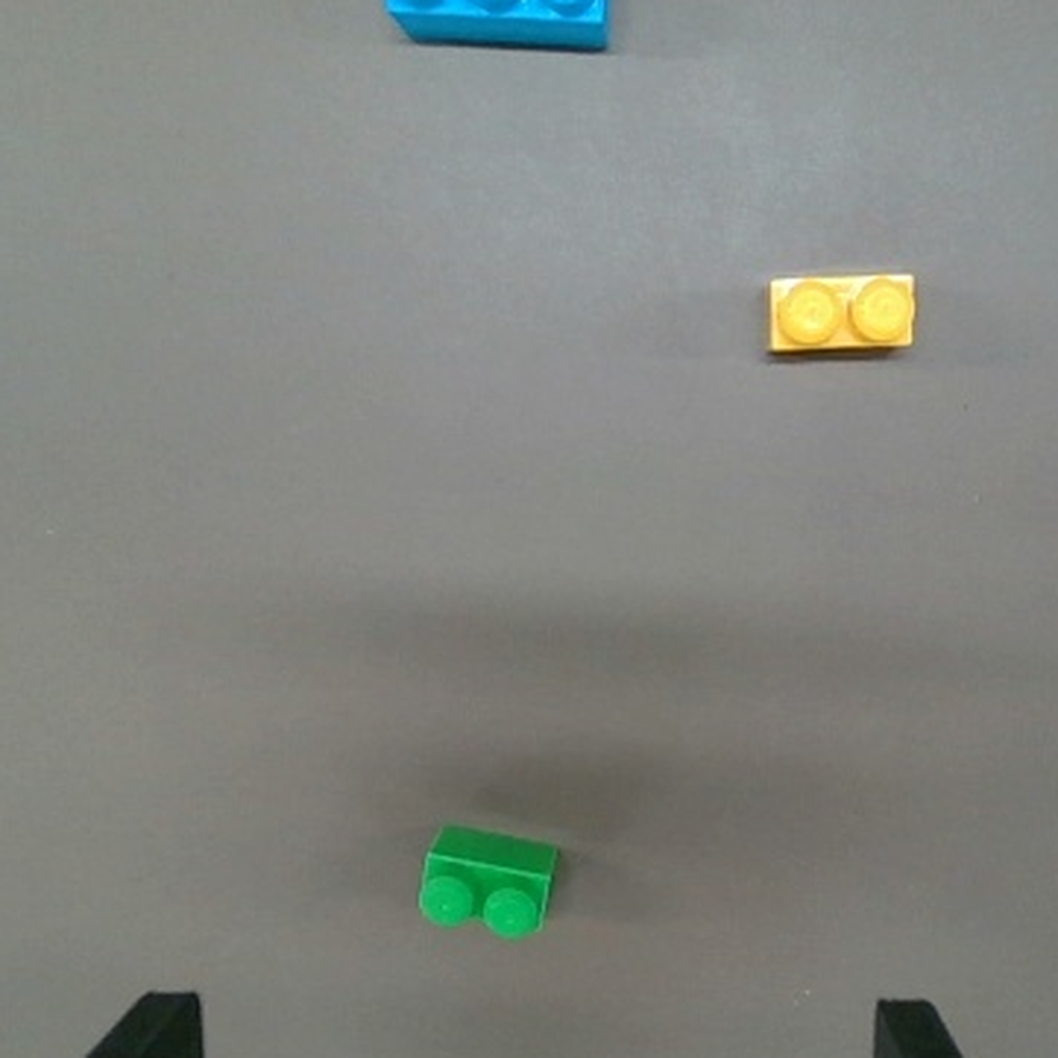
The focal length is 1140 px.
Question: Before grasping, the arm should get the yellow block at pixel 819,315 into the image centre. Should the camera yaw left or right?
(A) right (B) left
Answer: (A)

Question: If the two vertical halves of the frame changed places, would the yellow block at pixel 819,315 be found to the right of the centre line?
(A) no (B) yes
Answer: (A)

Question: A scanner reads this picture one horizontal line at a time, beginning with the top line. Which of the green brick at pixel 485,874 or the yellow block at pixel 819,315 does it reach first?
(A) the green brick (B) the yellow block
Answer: (B)

